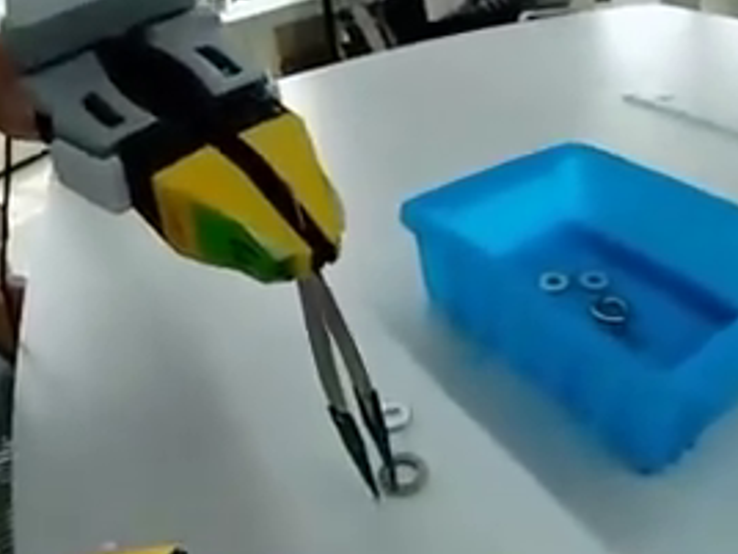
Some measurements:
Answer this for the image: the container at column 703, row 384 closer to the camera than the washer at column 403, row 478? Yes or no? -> Yes
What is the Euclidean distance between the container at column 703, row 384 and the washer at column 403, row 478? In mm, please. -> roughly 115 millimeters
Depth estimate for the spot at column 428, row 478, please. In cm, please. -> It's 20.9 centimeters away.
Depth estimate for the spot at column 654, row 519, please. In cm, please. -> Somewhere near 16.9 centimeters.
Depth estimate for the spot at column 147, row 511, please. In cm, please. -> Around 22.0 centimeters.
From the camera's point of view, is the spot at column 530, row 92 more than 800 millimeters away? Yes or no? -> No
